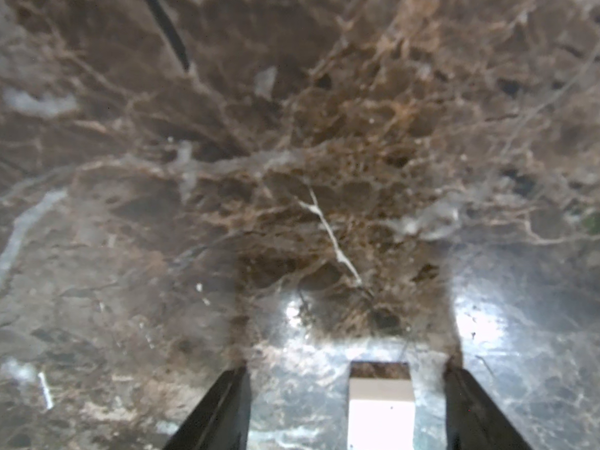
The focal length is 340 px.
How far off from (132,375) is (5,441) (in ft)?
0.163

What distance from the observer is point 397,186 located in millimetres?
76

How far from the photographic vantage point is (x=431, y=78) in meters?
0.066

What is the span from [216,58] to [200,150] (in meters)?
0.019

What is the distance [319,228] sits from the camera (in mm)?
82

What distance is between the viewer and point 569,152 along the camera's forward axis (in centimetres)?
6.8

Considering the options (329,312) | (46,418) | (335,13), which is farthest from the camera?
(46,418)

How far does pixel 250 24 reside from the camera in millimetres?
67

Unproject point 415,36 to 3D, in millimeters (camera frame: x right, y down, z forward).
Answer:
(23, -35, 63)

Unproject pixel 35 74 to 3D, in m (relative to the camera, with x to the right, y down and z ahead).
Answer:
(-0.054, -0.030, 0.077)

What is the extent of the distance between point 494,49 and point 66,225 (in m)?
0.103

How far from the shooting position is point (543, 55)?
0.061 m

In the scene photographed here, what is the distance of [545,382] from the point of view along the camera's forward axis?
92 millimetres

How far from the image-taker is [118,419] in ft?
0.373

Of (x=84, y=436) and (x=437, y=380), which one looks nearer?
(x=437, y=380)

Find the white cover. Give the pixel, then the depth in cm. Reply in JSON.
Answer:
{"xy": [381, 413], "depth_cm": 9.3}

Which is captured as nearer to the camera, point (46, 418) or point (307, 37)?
point (307, 37)

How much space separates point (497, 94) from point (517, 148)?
1.2 cm
